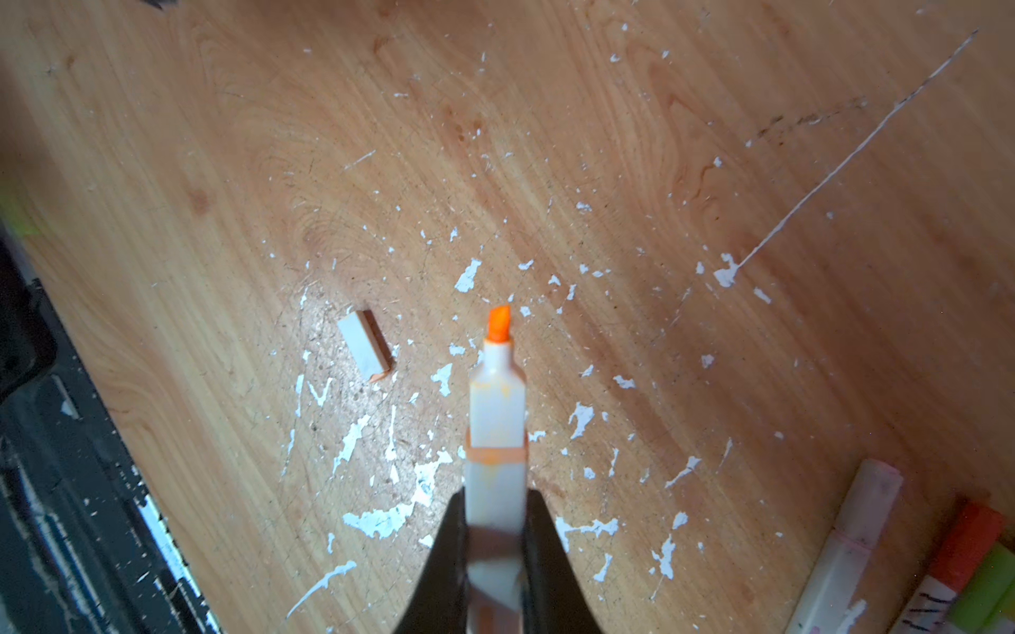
Need depth of the pen cap at (875, 487) from the camera. (in inches) Format: JSON Answer: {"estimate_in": 6.9}
How long is the pen cap at (875, 487) physically? (in inches) Format: JSON Answer: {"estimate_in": 1.5}
